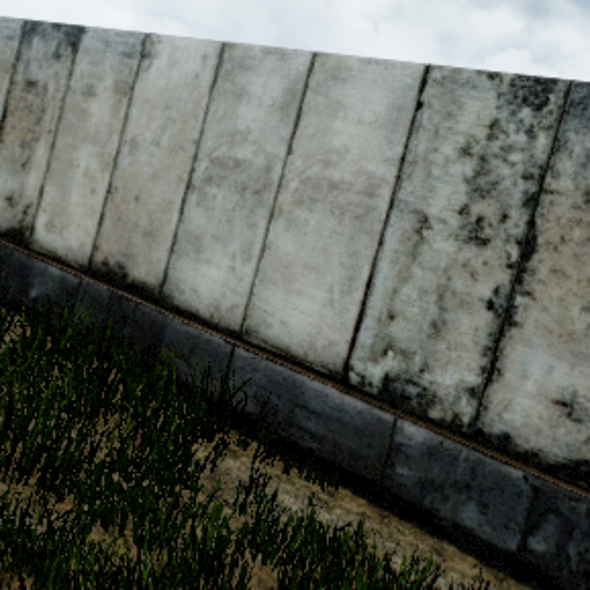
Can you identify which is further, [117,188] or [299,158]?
[117,188]

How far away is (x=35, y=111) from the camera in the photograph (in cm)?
857

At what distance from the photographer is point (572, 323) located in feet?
16.1

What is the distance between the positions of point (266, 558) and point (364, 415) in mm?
1767

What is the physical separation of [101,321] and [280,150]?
118 inches

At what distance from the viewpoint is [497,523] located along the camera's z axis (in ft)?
17.0

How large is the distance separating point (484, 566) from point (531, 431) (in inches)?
43.3

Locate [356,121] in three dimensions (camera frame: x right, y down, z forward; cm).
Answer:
(58, -163, 596)

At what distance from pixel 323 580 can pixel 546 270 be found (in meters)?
2.77

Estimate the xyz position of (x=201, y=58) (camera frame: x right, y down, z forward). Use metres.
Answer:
(-1.03, -2.63, 7.03)

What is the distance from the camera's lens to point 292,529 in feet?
15.2

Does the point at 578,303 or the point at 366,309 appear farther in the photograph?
the point at 366,309

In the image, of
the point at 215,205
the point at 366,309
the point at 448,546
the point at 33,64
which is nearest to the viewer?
the point at 448,546

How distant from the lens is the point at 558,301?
4974 millimetres

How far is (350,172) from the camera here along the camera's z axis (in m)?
5.98

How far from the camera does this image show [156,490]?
16.4 feet

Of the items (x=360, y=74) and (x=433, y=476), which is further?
(x=360, y=74)

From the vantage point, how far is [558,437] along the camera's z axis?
16.3ft

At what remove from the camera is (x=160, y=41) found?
24.2 feet

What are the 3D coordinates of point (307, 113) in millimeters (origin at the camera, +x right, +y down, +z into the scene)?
(127, -1792, 6255)

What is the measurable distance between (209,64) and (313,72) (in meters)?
1.38

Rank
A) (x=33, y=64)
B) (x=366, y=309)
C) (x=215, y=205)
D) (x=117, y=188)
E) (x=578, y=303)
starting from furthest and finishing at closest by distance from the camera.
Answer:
1. (x=33, y=64)
2. (x=117, y=188)
3. (x=215, y=205)
4. (x=366, y=309)
5. (x=578, y=303)

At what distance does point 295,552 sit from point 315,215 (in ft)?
9.87
